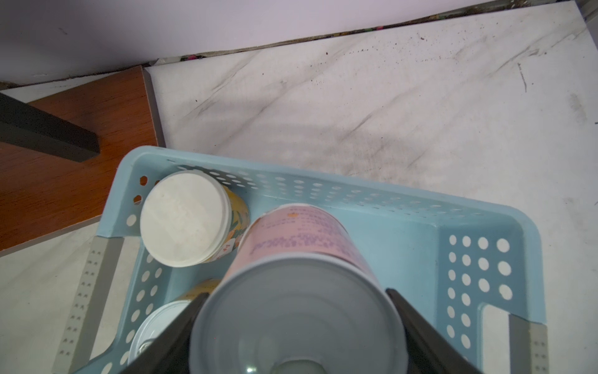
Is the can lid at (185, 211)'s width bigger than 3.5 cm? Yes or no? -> Yes.
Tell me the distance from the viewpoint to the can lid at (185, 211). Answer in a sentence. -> The range from the camera to the can lid at (185, 211) is 15.5 cm.
